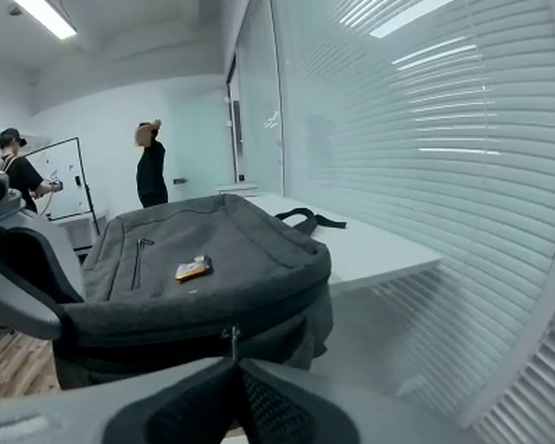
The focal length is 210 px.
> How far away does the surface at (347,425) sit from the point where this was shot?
Roughly 0.042 metres
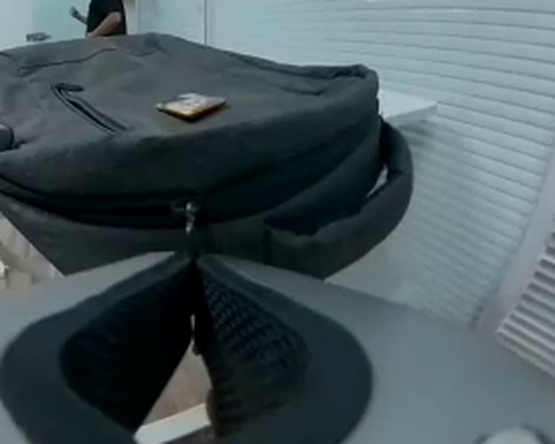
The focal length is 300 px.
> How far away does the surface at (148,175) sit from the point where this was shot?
Roughly 0.114 metres
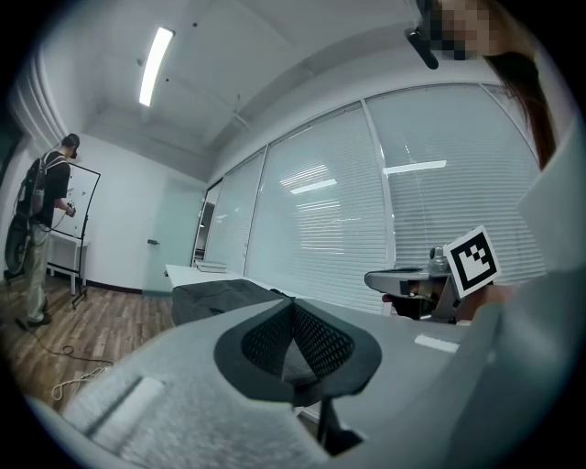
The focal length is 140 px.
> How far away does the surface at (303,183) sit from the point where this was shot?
Roughly 1.044 metres
